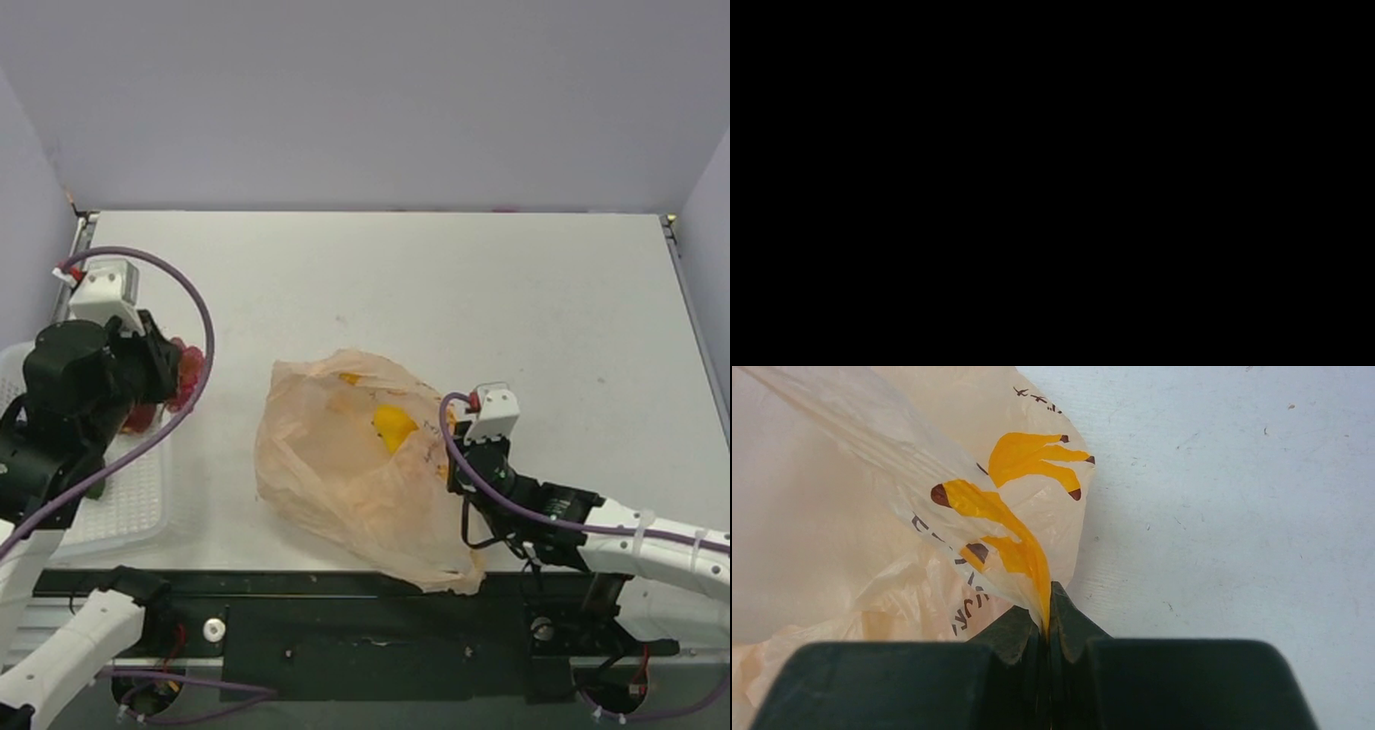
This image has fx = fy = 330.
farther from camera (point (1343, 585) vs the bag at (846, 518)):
the bag at (846, 518)
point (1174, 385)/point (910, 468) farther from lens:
point (1174, 385)
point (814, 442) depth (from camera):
28.0 centimetres
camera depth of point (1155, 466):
25.0 centimetres
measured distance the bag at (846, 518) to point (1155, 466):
24.7 centimetres
